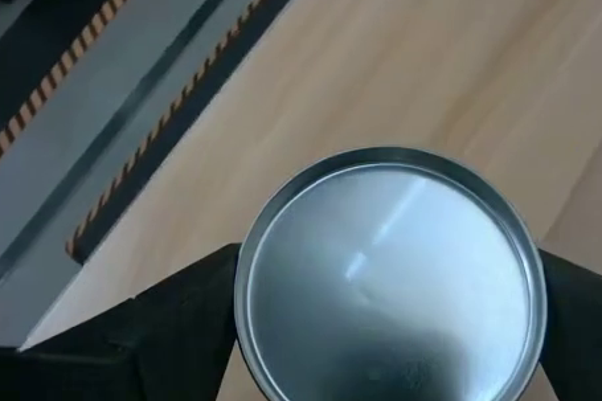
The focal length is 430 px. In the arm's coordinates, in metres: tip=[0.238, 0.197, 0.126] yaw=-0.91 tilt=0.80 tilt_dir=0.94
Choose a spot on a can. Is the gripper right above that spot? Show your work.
Can: at (387, 293)
Where the gripper would land: (380, 262)
Gap right in the picture ≈ 0.003 m
Gap up in the picture ≈ -0.010 m
Picture right, in the arm's axes = (cos(yaw), sin(yaw)) = (cos(-0.91), sin(-0.91)) = (0.614, -0.790)
Picture up, in the arm's axes = (-sin(yaw), cos(yaw)) = (0.790, 0.614)
Move = gap right · picture right + gap up · picture up = 0.003 · (0.614, -0.790) + (-0.010) · (0.790, 0.614) = (-0.006, -0.009) m
New position = tip + move = (0.238, 0.197) + (-0.006, -0.009) = (0.232, 0.188) m
Length of the move = √((-0.006)² + (-0.009)²) = 0.011 m
Lined up (within 0.02 m)? 0.011 < 0.02, so yes
